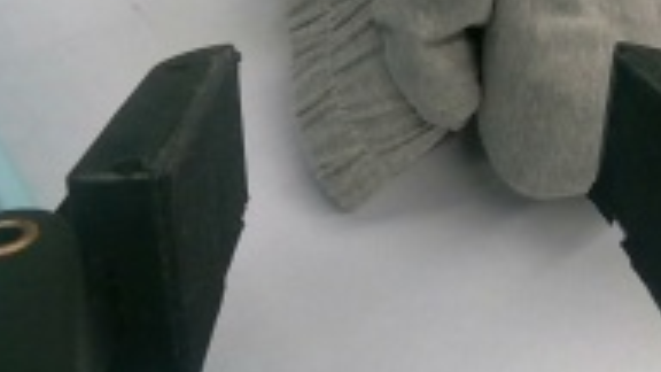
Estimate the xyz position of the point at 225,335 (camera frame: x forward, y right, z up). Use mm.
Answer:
(215, -29, -42)

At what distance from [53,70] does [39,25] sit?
23 millimetres

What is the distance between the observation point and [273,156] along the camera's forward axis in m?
0.249

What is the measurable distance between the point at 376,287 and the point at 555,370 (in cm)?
5.8

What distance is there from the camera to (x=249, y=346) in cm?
21.4

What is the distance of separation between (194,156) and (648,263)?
0.060 meters

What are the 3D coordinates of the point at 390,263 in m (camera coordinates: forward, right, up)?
(0.232, 0.019, -0.024)

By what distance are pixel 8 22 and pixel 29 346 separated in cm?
23.8

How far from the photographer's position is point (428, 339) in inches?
8.63

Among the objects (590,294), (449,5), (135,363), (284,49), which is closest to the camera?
(135,363)

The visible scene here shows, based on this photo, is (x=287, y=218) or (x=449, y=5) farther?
(x=287, y=218)

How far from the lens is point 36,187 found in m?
0.236

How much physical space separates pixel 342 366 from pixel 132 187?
0.147 meters

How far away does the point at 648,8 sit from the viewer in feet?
0.665

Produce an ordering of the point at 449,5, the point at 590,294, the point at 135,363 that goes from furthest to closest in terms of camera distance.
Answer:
1. the point at 590,294
2. the point at 449,5
3. the point at 135,363

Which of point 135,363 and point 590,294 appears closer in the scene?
point 135,363

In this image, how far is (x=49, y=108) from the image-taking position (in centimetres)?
25.3

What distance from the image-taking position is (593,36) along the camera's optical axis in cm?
19.2

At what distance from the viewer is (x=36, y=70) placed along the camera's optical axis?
0.856 feet

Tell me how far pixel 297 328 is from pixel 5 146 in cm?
11.1

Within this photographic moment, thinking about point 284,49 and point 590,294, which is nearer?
point 590,294

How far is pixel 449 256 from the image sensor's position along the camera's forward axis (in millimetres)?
234

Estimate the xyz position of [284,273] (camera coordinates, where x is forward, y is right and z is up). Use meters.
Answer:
(0.227, -0.013, -0.026)
